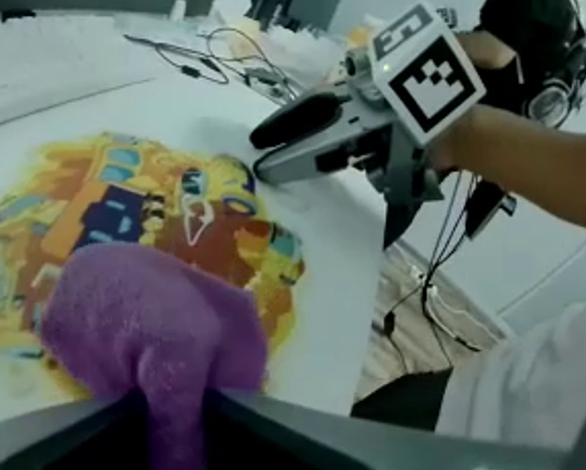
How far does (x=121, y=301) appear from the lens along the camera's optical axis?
9.4 cm

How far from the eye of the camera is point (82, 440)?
0.163ft

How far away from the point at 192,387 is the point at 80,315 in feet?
0.156

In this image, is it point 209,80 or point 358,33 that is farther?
point 358,33

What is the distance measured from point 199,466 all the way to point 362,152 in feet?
0.821

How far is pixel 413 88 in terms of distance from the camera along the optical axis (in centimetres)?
21.9

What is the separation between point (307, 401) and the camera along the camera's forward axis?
0.164 meters

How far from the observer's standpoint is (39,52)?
0.189m

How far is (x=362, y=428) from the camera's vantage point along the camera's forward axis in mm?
71

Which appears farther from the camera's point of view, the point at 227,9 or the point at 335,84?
the point at 227,9

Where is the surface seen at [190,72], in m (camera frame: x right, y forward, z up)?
(-0.131, 0.398, 0.235)

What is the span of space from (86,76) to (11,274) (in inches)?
8.22

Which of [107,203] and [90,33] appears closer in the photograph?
[107,203]

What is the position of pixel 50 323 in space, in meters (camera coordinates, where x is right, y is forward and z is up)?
(-0.085, 0.085, -0.034)

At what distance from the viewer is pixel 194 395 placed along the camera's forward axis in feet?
0.295

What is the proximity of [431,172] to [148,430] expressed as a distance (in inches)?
12.00

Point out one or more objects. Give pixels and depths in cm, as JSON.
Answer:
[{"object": "cloth", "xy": [148, 336], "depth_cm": 9.1}]

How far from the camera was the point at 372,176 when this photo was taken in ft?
0.999
